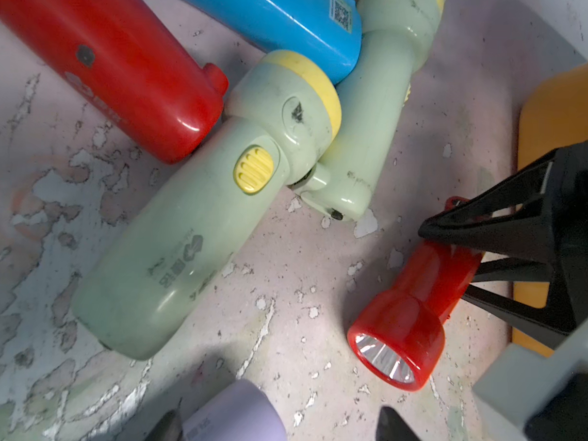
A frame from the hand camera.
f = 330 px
Give me the side offset to the red flashlight located at (398, 331), measured from the fingertips. Tell me briefly.
Should be 0.063 m to the right.
Determine the axial distance between the fingertips and the red flashlight located at (398, 331). Tell me briefly.
0.068 m forward.
